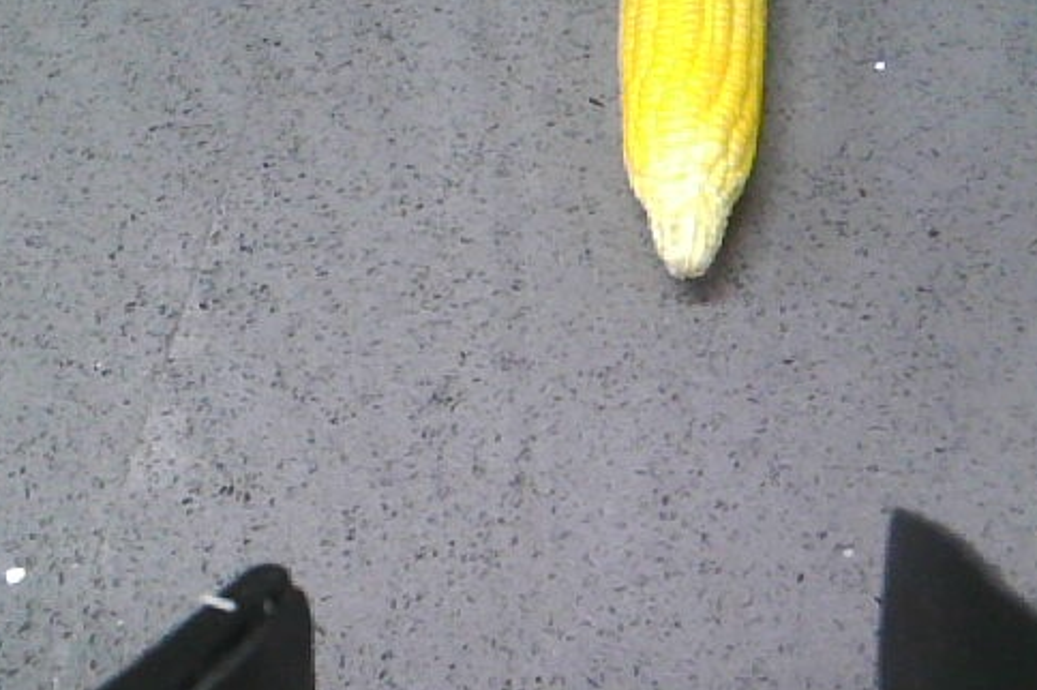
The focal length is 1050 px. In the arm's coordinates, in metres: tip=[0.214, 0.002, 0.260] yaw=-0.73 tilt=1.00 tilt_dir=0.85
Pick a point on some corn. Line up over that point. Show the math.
Corn: pixel (695, 48)
Spot straight below the gripper: below the picture
Gap right in the picture ~ 0.029 m
Gap up in the picture ~ 0.229 m
Picture right, in the arm's axes = (cos(yaw), sin(yaw)) = (cos(-0.73), sin(-0.73)) = (0.745, -0.667)
Picture up, in the arm's axes = (-sin(yaw), cos(yaw)) = (0.667, 0.745)
Move = gap right * picture right + gap up * picture up = 0.029 * (0.745, -0.667) + 0.229 * (0.667, 0.745) = (0.174, 0.151) m
Target = tip + move = (0.214, 0.002) + (0.174, 0.151) = (0.388, 0.153) m
Distance to move = sqrt(0.174**2 + 0.151**2) = 0.230 m
Lined up before moving (within 0.02 m)? 0.230 >= 0.02, so no
